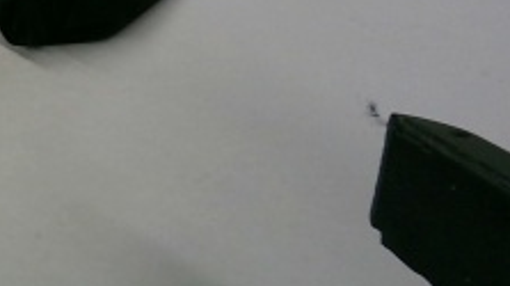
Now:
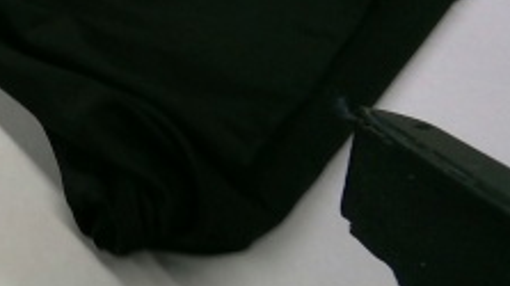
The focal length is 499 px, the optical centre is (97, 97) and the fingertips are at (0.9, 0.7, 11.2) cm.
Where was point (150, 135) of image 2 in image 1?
out of view
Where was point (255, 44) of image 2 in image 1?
out of view
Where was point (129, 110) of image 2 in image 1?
out of view
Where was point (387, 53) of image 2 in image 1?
out of view
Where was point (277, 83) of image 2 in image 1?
out of view
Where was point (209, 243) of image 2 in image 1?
[89, 18]
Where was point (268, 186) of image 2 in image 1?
out of view
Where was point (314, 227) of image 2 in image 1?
[171, 15]
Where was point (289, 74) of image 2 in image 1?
out of view
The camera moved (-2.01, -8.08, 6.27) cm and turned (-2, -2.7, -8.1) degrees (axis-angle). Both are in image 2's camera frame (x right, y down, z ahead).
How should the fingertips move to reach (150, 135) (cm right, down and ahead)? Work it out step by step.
Match in image 1: out of view, so can't triangulate
Depth by eye ≈ 14.5 cm
Right of the camera = (x - centre x) × depth / focal length = (150 - 97) × 14.5 / 499 = 1.5 cm
Down from the camera = (y - centre y) × depth / focal length = (135 - 97) × 14.5 / 499 = 1.1 cm
From the fingertips = (right, down, depth) - fingertips = (1.5, 1.1, 14.5) - (0.9, 0.7, 11.2) = (0.6, 0.4, 3.3) cm
Between the fingers? no
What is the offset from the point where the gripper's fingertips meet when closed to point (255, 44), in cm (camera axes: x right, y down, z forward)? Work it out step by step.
Match in image 1: out of view, so can't triangulate
Depth by eye ≈ 19.5 cm
Right of the camera = (x - centre x) × depth / focal length = (255 - 97) × 19.5 / 499 = 6.2 cm
Down from the camera = (y - centre y) × depth / focal length = (44 - 97) × 19.5 / 499 = -2.1 cm
From the fingertips = (right, down, depth) - fingertips = (6.2, -2.1, 19.5) - (0.9, 0.7, 11.2) = (5.3, -2.8, 8.3) cm
Between the fingers? no
